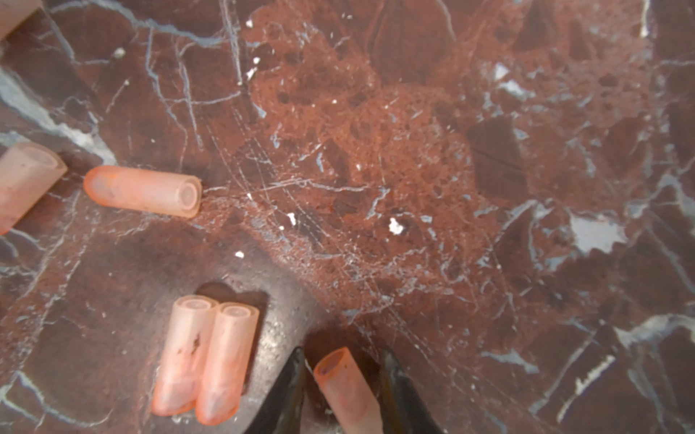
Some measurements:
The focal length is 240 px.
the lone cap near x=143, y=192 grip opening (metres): 0.015
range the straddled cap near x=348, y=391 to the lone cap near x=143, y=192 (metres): 0.105
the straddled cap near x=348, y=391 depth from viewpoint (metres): 0.096
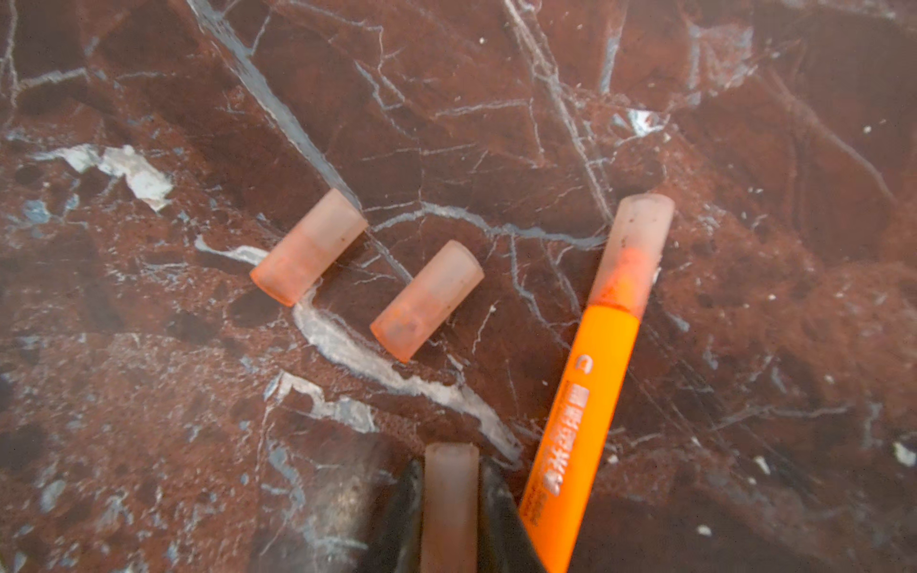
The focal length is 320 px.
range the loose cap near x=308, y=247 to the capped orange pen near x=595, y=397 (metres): 0.092
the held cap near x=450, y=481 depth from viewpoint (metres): 0.090
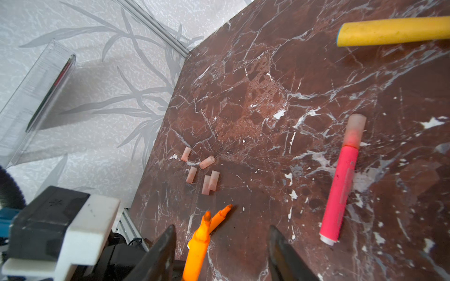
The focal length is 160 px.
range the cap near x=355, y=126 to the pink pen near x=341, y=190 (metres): 0.069
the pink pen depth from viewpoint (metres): 0.166
